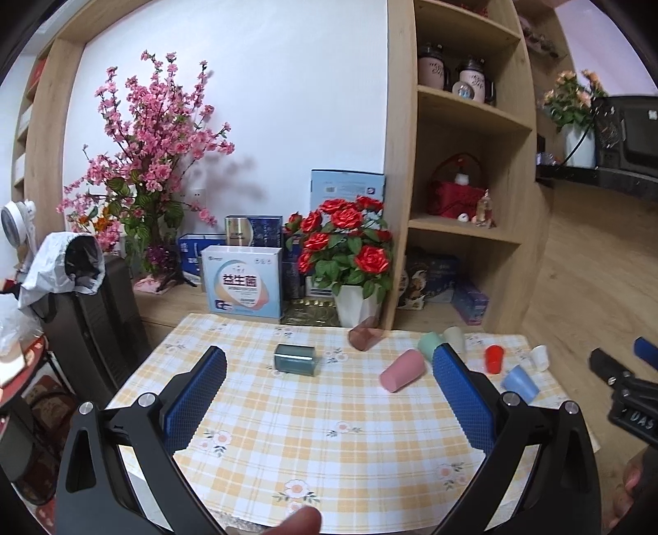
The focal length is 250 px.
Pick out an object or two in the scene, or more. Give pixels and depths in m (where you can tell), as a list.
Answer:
- black suitcase (95,321)
- grey-blue cup (295,359): 0.559 m

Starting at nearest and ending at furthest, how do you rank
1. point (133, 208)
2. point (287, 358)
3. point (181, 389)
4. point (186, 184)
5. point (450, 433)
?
point (181, 389), point (450, 433), point (287, 358), point (133, 208), point (186, 184)

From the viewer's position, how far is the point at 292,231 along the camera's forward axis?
77.6 cm

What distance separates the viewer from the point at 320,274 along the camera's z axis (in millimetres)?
636

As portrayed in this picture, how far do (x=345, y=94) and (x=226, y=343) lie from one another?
1.001 metres

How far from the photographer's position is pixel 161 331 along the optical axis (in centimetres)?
79.2

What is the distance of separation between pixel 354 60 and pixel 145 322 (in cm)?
134.7

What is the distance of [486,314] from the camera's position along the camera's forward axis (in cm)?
82.1

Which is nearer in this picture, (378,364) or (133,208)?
(378,364)

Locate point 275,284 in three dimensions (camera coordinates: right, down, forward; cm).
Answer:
(-17.3, 3.8, 82.2)

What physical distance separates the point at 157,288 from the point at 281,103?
0.969 meters

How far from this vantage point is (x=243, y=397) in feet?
1.615

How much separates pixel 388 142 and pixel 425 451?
0.938 m

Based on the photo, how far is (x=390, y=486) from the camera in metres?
0.309

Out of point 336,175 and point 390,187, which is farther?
point 336,175

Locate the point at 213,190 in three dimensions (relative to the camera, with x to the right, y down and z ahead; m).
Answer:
(-0.510, -0.367, 1.003)

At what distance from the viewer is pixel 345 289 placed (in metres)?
0.717

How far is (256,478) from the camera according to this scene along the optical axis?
31.3cm
